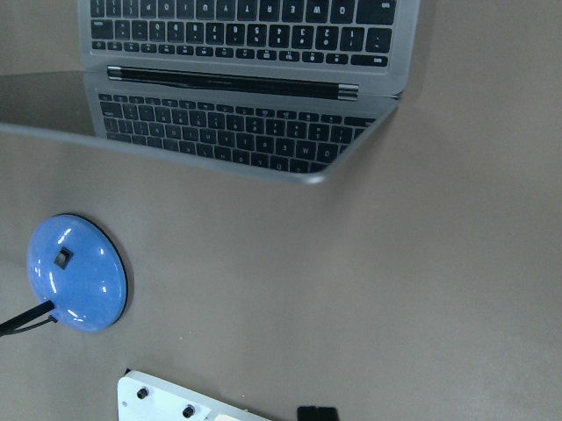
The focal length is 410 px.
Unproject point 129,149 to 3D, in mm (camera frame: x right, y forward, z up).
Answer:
(-51, 135, 20)

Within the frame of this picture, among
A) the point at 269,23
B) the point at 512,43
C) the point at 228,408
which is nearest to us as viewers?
the point at 512,43

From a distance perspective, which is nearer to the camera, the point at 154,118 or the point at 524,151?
the point at 154,118

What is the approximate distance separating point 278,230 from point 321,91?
0.125 metres

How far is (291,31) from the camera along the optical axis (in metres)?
0.309

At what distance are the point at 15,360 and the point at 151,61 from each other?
47.1 cm

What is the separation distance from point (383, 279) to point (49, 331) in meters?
0.433

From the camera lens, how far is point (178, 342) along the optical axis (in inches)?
17.27

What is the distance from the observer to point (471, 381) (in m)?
0.330

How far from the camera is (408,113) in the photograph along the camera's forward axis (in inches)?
11.81

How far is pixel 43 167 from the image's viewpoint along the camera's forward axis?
1.488ft

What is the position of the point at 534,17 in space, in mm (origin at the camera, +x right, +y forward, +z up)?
(162, 259, 123)

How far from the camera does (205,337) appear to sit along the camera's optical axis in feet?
1.389

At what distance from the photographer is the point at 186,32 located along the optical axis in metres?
0.340

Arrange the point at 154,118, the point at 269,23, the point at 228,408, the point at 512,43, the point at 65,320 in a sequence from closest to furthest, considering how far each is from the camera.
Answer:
1. the point at 154,118
2. the point at 512,43
3. the point at 269,23
4. the point at 228,408
5. the point at 65,320

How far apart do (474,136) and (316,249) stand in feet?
0.499

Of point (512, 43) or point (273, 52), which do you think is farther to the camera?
point (273, 52)

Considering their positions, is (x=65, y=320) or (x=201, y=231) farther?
(x=65, y=320)

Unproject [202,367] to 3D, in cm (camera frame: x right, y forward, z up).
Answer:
(-8.5, 43.4, -16.9)

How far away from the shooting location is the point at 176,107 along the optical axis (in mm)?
223

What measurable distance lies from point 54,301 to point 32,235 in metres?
0.090

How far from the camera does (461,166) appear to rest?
29.5 centimetres

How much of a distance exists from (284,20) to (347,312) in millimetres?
246
